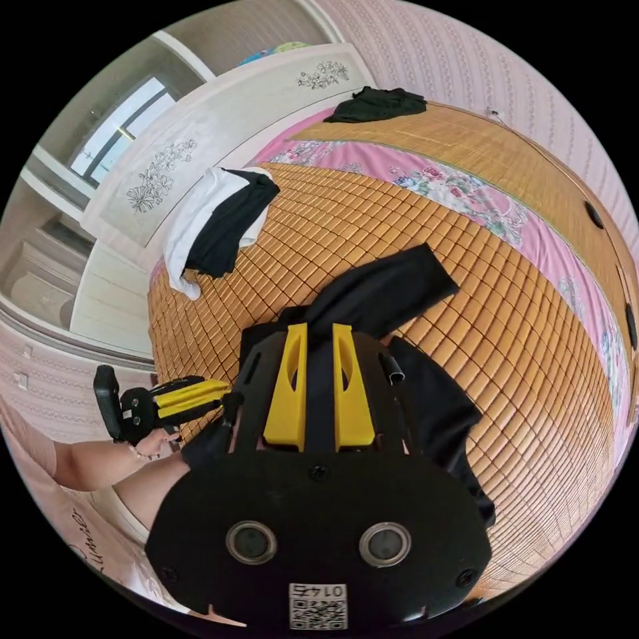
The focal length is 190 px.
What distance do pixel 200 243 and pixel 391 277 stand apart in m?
0.397

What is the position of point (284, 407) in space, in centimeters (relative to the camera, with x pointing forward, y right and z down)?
(6.8, -1.3, 3.2)

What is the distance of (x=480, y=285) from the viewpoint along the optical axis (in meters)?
0.226

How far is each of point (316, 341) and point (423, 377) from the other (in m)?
0.162

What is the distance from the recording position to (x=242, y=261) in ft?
1.373

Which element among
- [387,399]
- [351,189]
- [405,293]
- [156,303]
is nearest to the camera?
[387,399]

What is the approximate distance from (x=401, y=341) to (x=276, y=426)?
0.217 metres

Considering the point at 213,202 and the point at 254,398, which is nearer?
the point at 254,398

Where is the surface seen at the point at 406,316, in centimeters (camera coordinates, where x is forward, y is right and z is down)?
(25.7, 12.8, -1.3)

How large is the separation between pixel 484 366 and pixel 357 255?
0.884 ft

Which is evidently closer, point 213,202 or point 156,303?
point 213,202

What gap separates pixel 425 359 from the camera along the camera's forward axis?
219 millimetres

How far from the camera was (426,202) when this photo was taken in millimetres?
299

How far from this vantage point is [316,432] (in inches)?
9.65

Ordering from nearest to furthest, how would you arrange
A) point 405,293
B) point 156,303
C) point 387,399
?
point 387,399
point 405,293
point 156,303

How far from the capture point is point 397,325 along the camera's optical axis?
0.258 meters

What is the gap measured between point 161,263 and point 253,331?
801 mm

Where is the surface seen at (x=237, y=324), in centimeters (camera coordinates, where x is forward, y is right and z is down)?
(36.3, -16.7, -0.2)

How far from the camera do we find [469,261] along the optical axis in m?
0.241

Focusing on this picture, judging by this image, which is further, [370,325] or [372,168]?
[372,168]

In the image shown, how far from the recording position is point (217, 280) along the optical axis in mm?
437

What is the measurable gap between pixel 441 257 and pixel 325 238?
0.219 m

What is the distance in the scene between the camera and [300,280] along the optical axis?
0.340 metres
